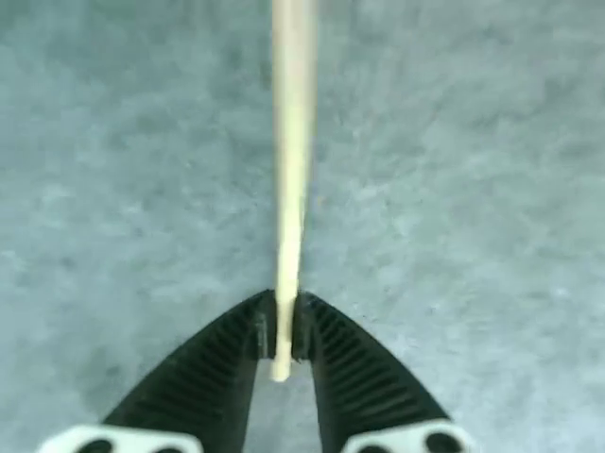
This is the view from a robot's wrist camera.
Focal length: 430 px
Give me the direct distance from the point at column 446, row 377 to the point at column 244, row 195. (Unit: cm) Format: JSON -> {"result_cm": 8.7}
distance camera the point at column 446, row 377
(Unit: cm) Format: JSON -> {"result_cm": 13.9}
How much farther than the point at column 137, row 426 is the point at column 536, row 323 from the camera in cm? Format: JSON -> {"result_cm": 5.7}
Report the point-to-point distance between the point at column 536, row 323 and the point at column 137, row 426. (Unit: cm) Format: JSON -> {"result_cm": 11.7}
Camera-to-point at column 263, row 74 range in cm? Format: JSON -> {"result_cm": 11.3}
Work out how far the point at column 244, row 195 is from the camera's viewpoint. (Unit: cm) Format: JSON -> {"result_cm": 12.2}
